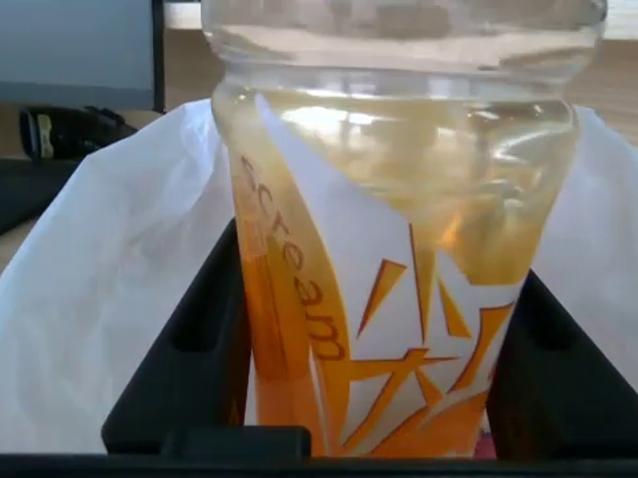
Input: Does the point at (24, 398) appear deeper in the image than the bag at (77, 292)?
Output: no
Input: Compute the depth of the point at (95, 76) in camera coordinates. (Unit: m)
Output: Approximately 0.341 metres.
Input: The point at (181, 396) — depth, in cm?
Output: 7.1 centimetres from the camera.
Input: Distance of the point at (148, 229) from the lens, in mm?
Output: The camera is 186 millimetres from the point at (148, 229).
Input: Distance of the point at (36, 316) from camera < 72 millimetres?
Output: no
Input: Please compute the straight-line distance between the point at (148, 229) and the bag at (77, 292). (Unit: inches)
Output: roughly 1.7 inches
